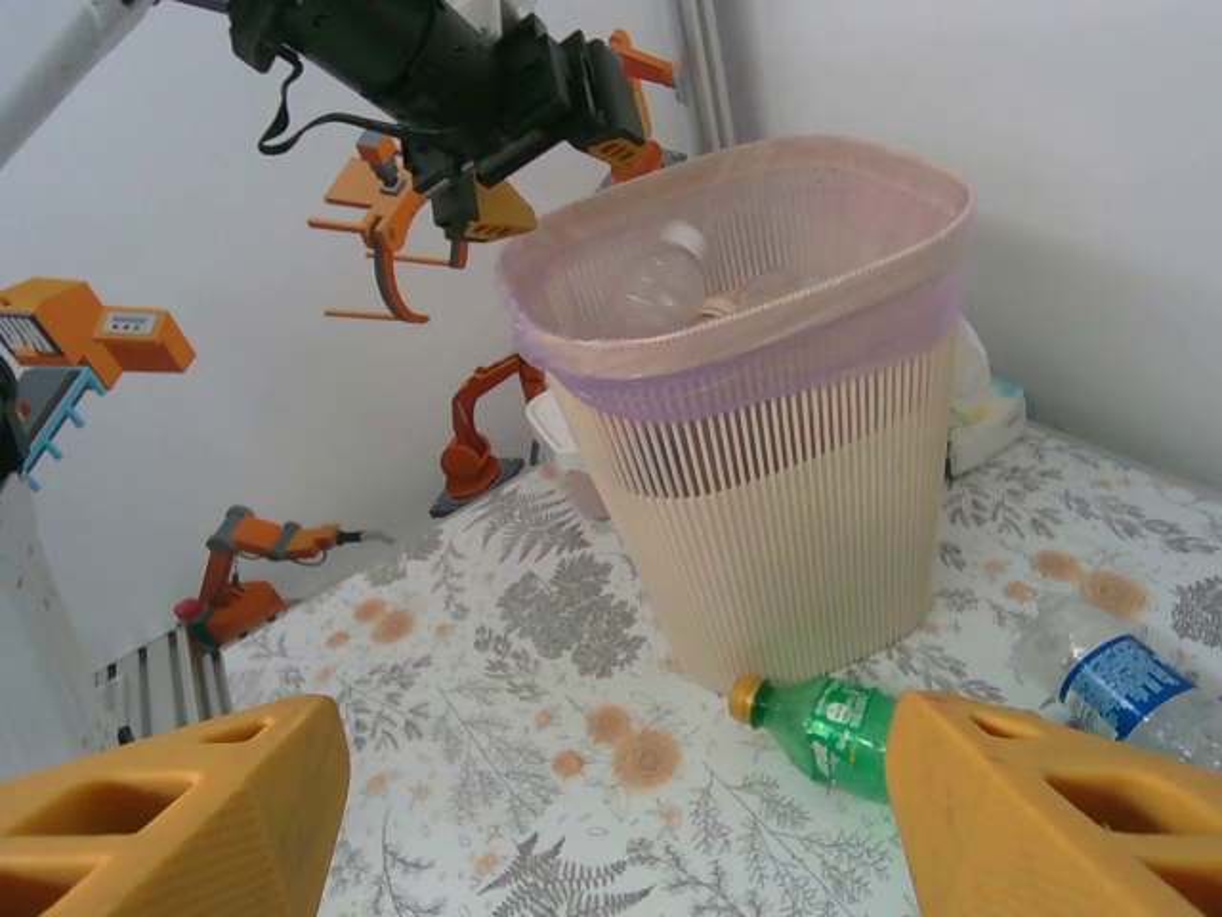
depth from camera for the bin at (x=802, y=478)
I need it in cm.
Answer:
Roughly 40.1 cm from the viewpoint.
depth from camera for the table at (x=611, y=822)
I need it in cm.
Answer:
Roughly 47.9 cm from the viewpoint.
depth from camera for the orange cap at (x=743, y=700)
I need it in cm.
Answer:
Roughly 47.6 cm from the viewpoint.
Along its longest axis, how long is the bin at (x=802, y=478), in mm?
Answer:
Maybe 367 mm.
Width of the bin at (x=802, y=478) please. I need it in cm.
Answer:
Best guess: 21.3 cm.
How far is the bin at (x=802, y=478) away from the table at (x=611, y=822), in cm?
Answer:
Around 25.6 cm.
